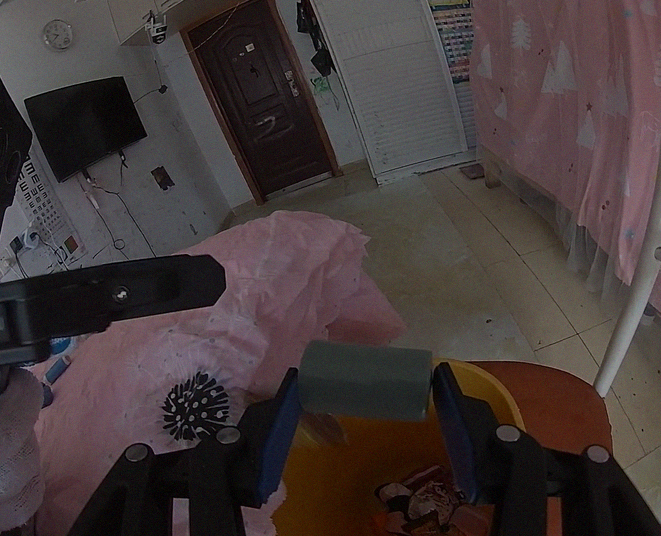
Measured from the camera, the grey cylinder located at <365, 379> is 4 inches away.
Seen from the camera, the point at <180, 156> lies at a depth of 98 inches.
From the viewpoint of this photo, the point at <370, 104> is 84 inches away.
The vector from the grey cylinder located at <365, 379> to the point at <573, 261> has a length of 51 inches.
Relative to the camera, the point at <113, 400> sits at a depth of 8 inches.
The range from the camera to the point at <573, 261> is 39 inches.
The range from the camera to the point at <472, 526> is 10 inches.
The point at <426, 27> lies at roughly 69 inches from the camera.
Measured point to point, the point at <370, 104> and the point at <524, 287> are 68 inches apart.
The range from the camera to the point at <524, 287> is 44 inches.
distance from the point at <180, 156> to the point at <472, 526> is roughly 117 inches
